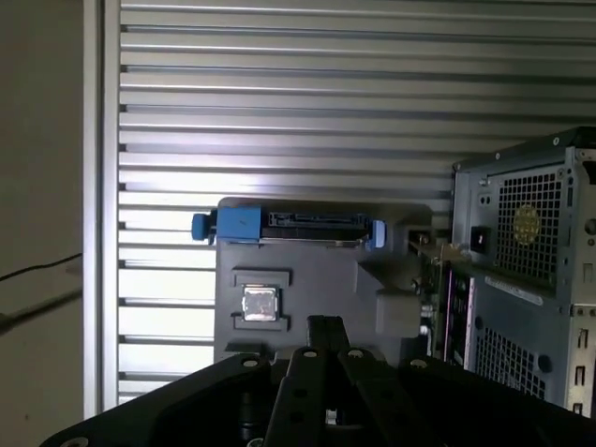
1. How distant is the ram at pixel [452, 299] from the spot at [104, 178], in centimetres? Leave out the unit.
36.9
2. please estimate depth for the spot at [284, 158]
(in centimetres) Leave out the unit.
37.5
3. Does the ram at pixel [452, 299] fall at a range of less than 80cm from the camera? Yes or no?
Yes.
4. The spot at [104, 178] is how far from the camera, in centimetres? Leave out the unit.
37.5
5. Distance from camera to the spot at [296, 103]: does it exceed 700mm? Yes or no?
No.
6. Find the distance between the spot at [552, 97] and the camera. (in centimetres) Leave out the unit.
37.3
